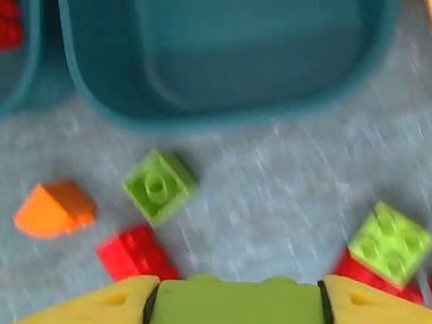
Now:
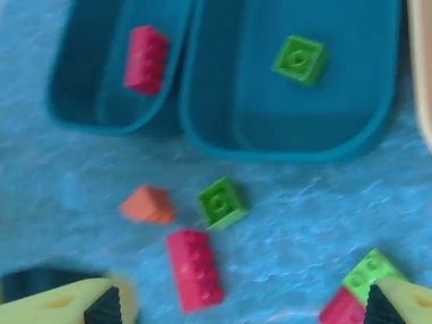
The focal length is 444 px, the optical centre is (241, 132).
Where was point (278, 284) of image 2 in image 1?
[259, 265]
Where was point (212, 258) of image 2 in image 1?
[163, 256]
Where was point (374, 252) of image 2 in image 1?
[381, 205]
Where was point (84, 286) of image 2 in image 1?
on the gripper
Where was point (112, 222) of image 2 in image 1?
[5, 235]
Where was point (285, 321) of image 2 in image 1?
hidden
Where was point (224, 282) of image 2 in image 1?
hidden
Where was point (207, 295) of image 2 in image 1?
hidden
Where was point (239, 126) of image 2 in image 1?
[154, 73]
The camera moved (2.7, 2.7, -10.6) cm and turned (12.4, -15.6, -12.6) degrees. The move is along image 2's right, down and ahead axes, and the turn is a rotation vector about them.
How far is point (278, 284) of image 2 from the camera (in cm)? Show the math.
Same point in image 1: (259, 265)
Lens distortion: small
Corrected for the turn = (259, 265) rotated by (-12.4, 15.6, 12.6) degrees = (346, 403)
Disparity in y = 403 - 284 = 119 px
Pixels from centre = 403 - 132 = 271 px
Depth = (focal length * move down - pixels from centre * move ahead) / disparity = (444 * 2.7 - 271 * (-10.6)) / 119 = (1198.8 - (-2872.6)) / 119 = 4071.4 / 119 = 34.2 cm
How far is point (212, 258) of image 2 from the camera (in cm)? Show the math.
Same point in image 1: (163, 256)
Lens distortion: small
Corrected for the turn = (163, 256) rotated by (-12.4, 15.6, 12.6) degrees = (245, 356)
Disparity in y = 356 - 258 = 98 px
Pixels from centre = 356 - 132 = 224 px
Depth = (focal length * move down - pixels from centre * move ahead) / disparity = (444 * 2.7 - 224 * (-10.6)) / 98 = (1198.8 - (-2374.4)) / 98 = 3573.2 / 98 = 36.5 cm
